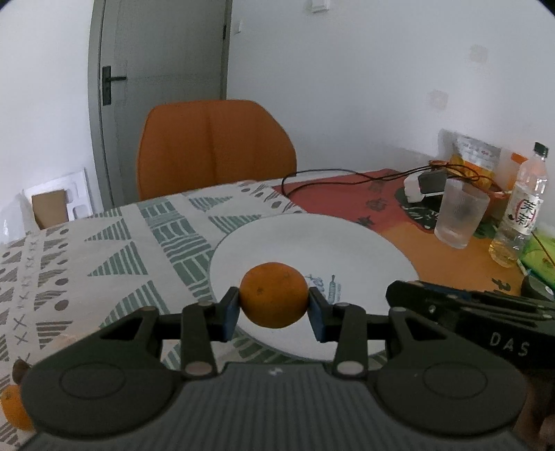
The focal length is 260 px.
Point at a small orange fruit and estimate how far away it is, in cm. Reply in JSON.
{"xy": [272, 290], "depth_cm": 12.3}
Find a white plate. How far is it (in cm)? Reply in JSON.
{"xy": [328, 248], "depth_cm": 30.4}
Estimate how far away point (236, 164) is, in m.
0.75
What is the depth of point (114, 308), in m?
0.21
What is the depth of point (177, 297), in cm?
23.7
